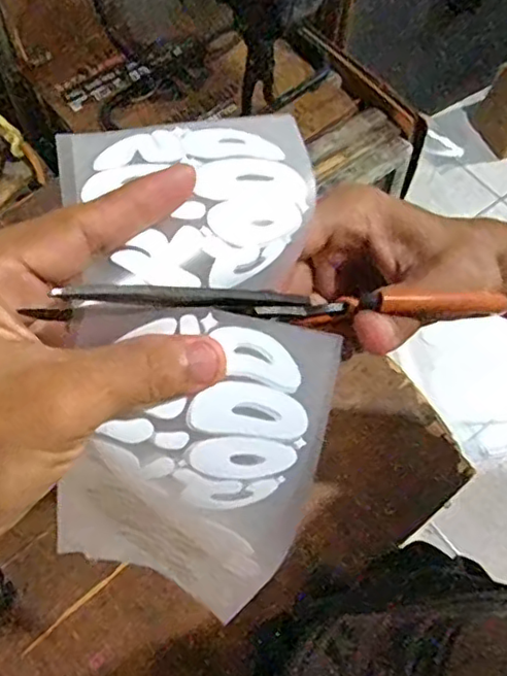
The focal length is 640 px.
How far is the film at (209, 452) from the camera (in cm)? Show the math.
Edges: (222, 119), (222, 622)
Real size ≈ 18.0 cm
Size in the image = 622 - 119 = 503 px
Distance from the camera = focal length · real size / size in the image = 640 · 18.0 / 503 = 22.9 cm
